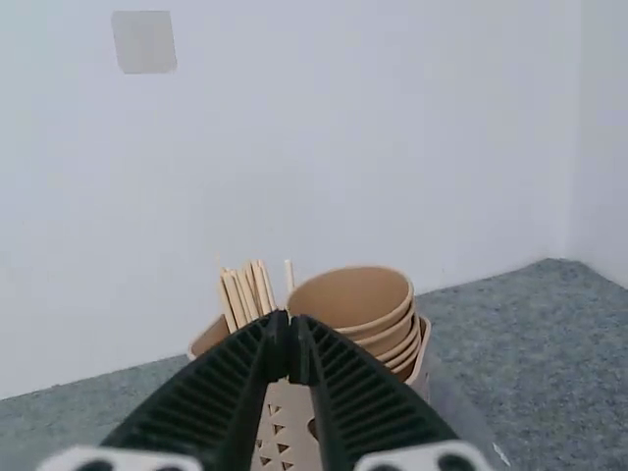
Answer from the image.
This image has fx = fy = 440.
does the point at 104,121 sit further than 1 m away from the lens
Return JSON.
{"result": false}
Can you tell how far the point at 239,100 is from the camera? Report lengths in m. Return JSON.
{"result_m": 0.478}
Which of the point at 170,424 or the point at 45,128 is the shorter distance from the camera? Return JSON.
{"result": "point at 170,424"}
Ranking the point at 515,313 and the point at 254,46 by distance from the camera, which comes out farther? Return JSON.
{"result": "point at 515,313"}
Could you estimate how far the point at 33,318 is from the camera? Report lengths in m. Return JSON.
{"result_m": 0.500}
